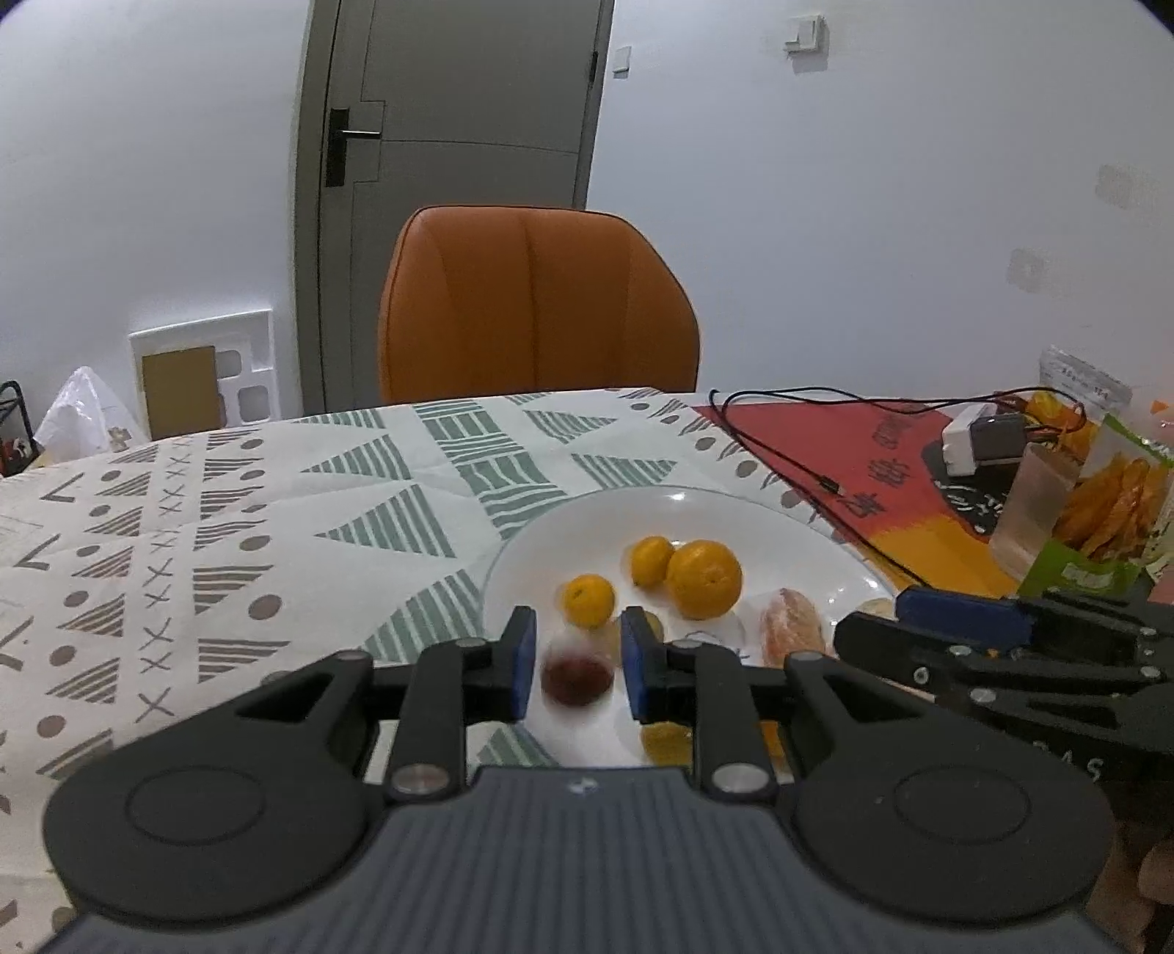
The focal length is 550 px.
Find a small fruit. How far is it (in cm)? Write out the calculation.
Location: (703, 577)
Endpoints: (671, 595), (738, 563)
Span in the image = √((738 − 671)² + (595 − 563)²) = 74 px
Actual span ≈ 3.7 cm
Depth = focal length × actual span ÷ span in the image = 550 × 3.7 ÷ 74 = 27.5 cm
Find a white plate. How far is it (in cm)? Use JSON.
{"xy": [585, 534], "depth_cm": 28.1}
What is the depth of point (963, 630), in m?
0.159
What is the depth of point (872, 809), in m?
0.049
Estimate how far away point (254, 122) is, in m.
1.021
